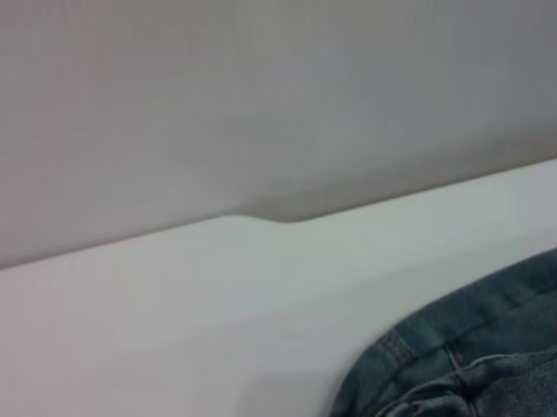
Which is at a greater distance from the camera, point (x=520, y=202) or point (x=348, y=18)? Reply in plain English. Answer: Point (x=520, y=202).
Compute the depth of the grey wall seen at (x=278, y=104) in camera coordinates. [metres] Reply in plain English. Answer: It's 0.347 metres away.
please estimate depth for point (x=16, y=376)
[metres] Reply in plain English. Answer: Close to 0.330 metres.
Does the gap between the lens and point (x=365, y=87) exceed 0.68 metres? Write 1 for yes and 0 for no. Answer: 0
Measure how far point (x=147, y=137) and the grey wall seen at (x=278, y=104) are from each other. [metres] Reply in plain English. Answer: Approximately 0.087 metres.
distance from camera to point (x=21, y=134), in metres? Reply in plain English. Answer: Close to 0.317 metres.
